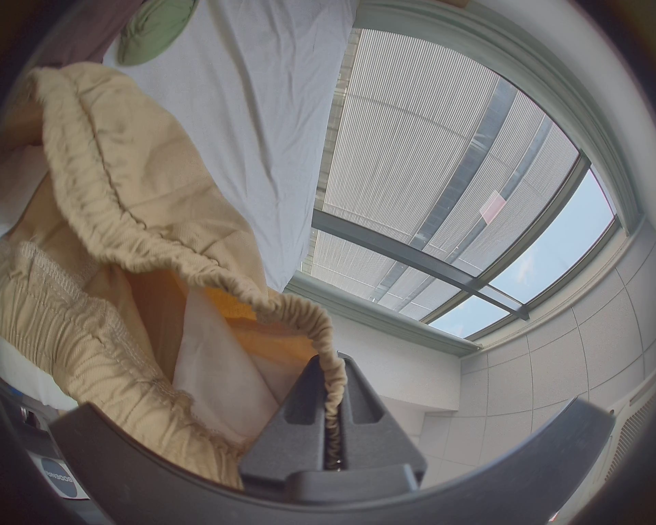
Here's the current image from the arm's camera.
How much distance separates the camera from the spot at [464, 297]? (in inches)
About 58.4 in from the camera.
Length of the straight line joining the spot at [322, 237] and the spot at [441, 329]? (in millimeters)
Roughly 1972 mm in a straight line.
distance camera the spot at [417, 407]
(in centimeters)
Maybe 170.3 cm.
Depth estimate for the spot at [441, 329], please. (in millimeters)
2036 mm from the camera.
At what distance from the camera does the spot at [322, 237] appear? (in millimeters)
Depth: 1571 mm.
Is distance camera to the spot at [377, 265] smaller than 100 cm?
No.
